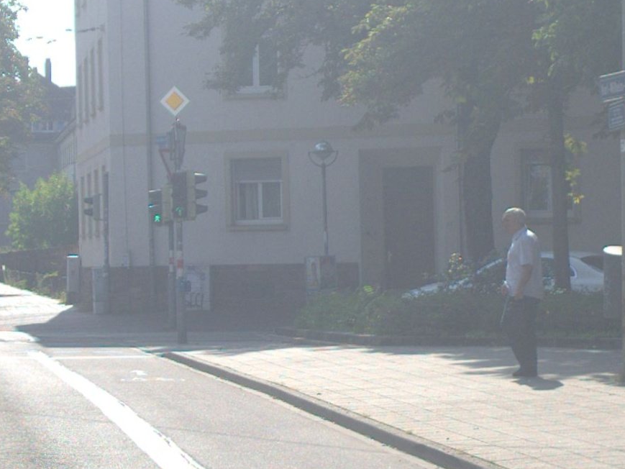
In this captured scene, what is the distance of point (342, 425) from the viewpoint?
21432mm

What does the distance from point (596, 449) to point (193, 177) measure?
35.2 meters

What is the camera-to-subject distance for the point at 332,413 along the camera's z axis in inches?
907

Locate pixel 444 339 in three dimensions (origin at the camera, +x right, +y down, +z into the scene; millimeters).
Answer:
(1780, 1393, 33127)

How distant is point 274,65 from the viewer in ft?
185

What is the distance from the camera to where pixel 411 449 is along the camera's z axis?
1911 cm

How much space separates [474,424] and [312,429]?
1.54 m

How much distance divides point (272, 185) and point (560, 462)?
40.8 meters

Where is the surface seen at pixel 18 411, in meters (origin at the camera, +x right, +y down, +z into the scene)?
(-2.73, 1.64, 22.83)

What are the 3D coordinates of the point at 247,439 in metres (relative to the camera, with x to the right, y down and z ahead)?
(-0.51, 1.62, 19.60)

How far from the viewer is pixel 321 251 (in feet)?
184

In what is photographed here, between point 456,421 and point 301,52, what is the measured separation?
31252mm

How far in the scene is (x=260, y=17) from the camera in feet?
163

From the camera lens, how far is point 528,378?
25040 millimetres

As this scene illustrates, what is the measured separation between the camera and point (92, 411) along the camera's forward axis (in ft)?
75.3

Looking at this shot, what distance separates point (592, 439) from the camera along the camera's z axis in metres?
17.9
